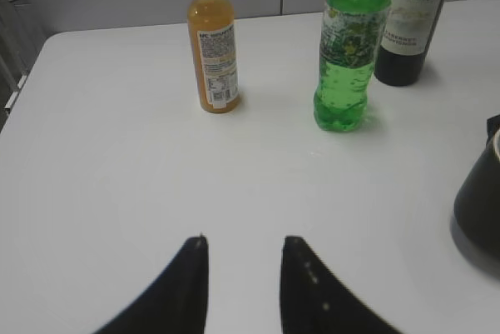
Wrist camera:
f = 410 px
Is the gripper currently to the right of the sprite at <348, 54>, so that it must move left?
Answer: No.
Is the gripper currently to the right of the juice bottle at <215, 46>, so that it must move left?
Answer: Yes.
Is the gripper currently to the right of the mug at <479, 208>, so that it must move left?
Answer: No.
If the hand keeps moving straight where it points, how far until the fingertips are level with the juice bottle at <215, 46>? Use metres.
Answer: 0.360
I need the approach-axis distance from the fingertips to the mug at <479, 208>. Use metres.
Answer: 0.197
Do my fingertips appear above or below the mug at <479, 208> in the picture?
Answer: Below.
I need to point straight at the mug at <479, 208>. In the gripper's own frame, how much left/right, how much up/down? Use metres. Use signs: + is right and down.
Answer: (0.192, 0.081)
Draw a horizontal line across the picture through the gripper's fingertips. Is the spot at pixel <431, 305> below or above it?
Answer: Below.
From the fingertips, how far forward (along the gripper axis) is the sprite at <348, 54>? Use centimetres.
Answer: 31.9
